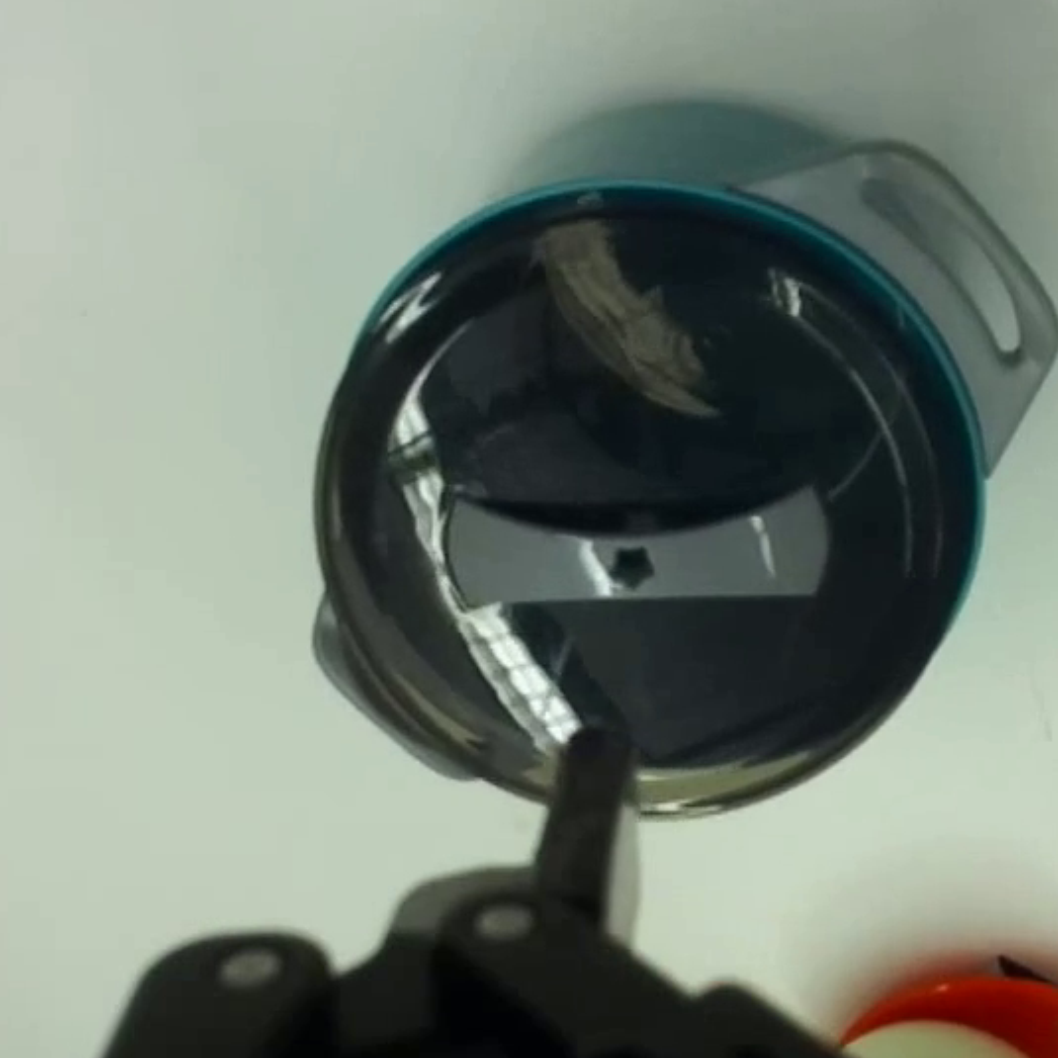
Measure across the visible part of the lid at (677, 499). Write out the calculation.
Actual size ≈ 11.2 cm
Opposite edges: (324, 455), (977, 537)
Size in pixels = √((977 − 324)² + (537 − 455)²) = 658 px
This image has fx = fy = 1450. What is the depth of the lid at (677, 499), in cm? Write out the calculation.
Depth = focal length × actual size ÷ size in pixels = 1450 × 11.2 ÷ 658 = 24.7 cm
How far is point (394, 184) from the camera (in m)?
0.313
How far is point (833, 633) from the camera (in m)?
0.252
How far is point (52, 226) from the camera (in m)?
0.326
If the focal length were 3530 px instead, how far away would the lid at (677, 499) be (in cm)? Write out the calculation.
Depth = focal length × actual size ÷ size in pixels = 3530 × 11.2 ÷ 658 = 60.1 cm
